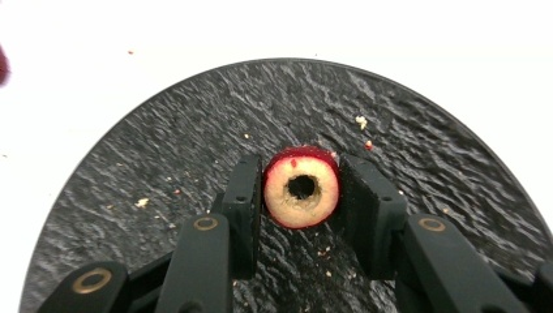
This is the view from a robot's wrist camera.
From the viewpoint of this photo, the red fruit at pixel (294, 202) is 0.087 metres away.
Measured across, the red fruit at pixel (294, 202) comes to 0.022 metres.
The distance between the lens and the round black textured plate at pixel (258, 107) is 0.128 metres.
